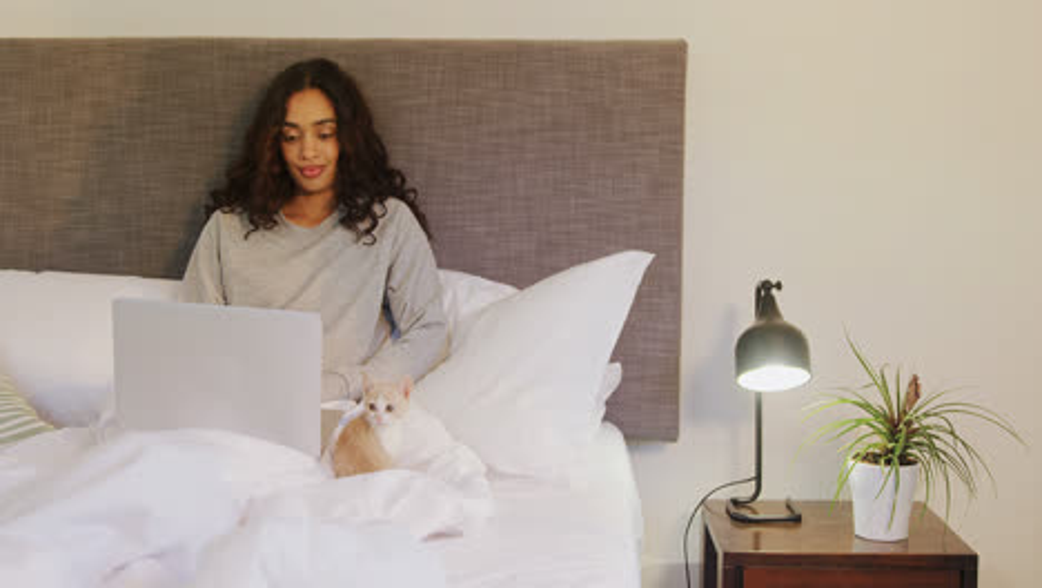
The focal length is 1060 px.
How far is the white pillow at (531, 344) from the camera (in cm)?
212.7
